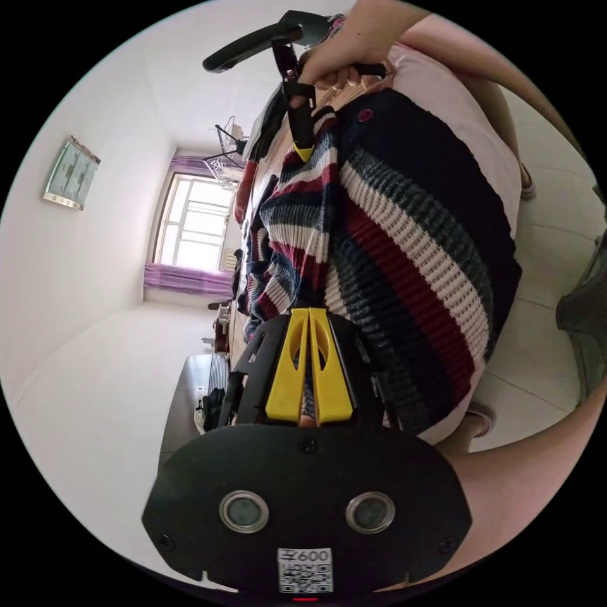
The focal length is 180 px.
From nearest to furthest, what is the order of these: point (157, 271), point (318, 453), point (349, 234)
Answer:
point (318, 453) → point (349, 234) → point (157, 271)

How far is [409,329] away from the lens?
0.152 metres

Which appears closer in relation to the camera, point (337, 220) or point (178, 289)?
point (337, 220)

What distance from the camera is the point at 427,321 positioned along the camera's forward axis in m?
0.140

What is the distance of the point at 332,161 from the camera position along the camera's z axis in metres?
0.209

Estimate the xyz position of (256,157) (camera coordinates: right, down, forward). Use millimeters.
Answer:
(-296, -915, 823)

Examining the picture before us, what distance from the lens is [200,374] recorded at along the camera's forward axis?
224.6 centimetres

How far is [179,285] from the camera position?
460.4 centimetres

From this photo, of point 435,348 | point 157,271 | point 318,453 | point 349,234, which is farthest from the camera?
point 157,271

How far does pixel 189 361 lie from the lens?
2.491 metres

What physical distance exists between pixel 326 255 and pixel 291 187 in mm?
179

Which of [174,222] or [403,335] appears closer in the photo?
[403,335]

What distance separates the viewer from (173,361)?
7.901 feet

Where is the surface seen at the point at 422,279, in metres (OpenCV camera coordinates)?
(0.107, -0.027, 0.142)

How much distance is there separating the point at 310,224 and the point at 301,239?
0.030m

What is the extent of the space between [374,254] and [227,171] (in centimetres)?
476.2

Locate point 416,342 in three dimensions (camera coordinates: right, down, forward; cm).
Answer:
(10.5, 3.1, 14.8)

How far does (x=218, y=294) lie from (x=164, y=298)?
5.892 feet

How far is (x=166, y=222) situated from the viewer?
4192 mm

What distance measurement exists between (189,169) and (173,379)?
573.4cm

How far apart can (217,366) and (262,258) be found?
261.5cm

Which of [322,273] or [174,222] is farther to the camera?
[174,222]

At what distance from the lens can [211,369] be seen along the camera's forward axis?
2.441m
